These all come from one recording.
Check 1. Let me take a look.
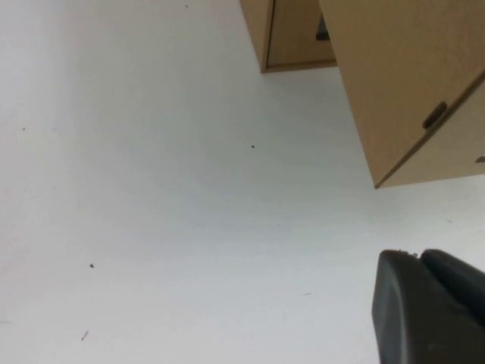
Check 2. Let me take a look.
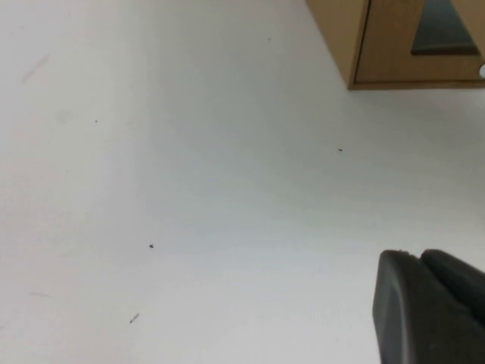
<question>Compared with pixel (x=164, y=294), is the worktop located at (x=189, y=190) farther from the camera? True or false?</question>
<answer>True</answer>
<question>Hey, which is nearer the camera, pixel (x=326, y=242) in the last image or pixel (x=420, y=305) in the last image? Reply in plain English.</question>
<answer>That's pixel (x=420, y=305) in the last image.</answer>
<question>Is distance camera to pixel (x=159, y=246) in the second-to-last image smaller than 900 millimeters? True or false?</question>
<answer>True</answer>
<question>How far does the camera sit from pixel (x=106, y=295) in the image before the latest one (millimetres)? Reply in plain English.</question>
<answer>It's 346 millimeters away.</answer>
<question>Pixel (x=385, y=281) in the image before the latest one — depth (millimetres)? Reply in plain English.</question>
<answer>Pixel (x=385, y=281) in the image before the latest one sits about 107 millimeters away.</answer>
